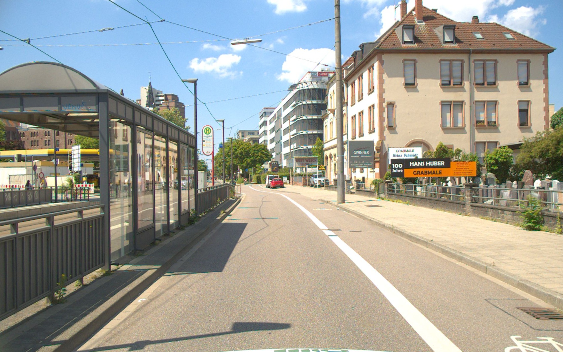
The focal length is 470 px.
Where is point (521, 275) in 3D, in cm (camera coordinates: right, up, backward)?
(349, -144, -702)

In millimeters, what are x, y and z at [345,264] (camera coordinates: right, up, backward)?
(1058, -1547, -8385)

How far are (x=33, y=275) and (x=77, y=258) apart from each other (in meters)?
1.04

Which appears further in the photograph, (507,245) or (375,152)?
(375,152)

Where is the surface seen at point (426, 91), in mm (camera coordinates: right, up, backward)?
(11826, 6543, -39914)

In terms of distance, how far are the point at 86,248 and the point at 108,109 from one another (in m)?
2.02

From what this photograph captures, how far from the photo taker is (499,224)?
13038mm

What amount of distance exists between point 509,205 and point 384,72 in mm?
25731

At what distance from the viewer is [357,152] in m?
39.6

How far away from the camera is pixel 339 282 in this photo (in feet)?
22.7

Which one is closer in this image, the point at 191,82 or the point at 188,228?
the point at 188,228

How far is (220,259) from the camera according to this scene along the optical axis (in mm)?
8845

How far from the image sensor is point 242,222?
16.1 m

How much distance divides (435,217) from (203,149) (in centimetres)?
1175

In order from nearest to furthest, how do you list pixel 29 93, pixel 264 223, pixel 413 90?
1. pixel 29 93
2. pixel 264 223
3. pixel 413 90

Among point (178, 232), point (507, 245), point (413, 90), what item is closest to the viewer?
point (507, 245)

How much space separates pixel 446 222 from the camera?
46.1 ft

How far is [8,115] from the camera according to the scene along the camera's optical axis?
6979 mm

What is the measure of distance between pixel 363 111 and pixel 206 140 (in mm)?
24650

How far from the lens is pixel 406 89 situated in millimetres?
39748

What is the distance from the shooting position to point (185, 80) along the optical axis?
1656cm

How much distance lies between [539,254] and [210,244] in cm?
671

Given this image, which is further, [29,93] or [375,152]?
[375,152]
